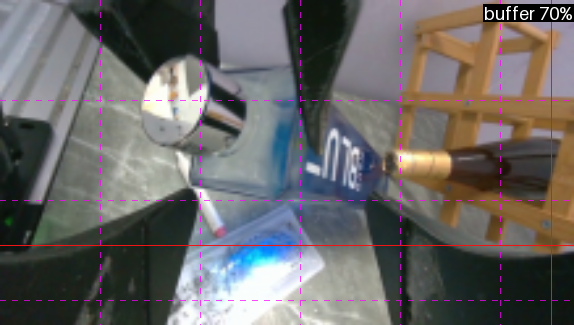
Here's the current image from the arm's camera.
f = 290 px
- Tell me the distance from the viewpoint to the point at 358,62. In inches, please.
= 20.2
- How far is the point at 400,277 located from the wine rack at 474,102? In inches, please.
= 12.2
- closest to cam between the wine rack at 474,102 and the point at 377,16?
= wine rack at 474,102
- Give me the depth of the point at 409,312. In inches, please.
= 3.7
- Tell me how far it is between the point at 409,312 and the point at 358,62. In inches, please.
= 18.9
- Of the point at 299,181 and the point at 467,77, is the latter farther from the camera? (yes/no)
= yes
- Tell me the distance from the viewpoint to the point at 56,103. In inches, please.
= 11.8
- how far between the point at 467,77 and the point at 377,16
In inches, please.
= 7.0
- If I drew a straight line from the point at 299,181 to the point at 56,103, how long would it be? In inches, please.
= 12.0
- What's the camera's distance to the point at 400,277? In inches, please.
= 4.0
